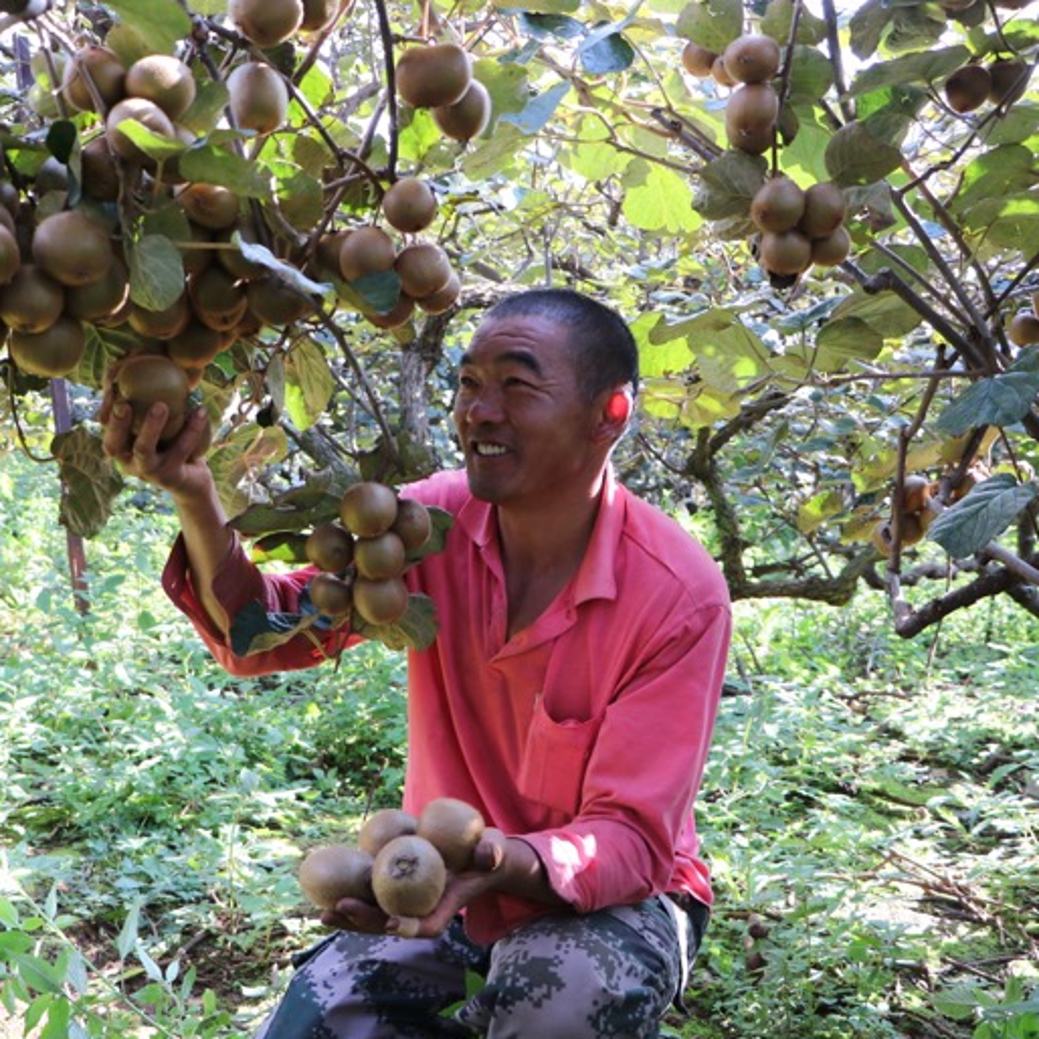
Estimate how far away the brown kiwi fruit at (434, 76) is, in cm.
119.5
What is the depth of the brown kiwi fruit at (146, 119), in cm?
98.8
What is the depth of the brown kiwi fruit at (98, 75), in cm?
104.0
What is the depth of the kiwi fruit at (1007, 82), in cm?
146.0
